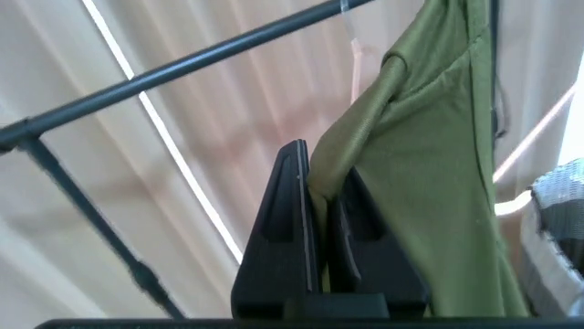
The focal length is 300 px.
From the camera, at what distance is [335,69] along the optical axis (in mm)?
756

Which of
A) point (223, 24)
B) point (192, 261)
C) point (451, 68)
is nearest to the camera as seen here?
point (451, 68)

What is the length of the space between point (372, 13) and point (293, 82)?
250 mm

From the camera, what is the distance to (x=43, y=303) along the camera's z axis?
2.653ft

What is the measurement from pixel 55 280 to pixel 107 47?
63.7 centimetres

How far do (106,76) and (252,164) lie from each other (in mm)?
399

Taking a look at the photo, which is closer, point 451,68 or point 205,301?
point 451,68

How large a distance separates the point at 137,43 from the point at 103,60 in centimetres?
8.5

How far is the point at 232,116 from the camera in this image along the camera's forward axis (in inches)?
29.71

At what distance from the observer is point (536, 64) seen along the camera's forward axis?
0.864m

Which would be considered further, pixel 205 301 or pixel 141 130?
pixel 205 301

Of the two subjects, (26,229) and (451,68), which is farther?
(26,229)

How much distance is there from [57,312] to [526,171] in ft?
5.153

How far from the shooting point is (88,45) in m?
0.630

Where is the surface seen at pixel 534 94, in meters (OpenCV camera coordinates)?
(0.766, -0.218, 0.910)

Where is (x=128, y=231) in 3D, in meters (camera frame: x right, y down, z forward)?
(-0.444, 0.186, 0.822)

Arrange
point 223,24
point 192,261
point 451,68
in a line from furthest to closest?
point 192,261 > point 223,24 > point 451,68

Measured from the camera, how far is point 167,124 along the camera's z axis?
73.1 centimetres

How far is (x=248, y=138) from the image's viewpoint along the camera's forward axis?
790mm

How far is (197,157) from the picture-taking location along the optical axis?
0.783m

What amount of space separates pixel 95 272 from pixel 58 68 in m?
0.556

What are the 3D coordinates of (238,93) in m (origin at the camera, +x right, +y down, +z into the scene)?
(-0.122, -0.176, 0.736)

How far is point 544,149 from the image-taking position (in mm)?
1021
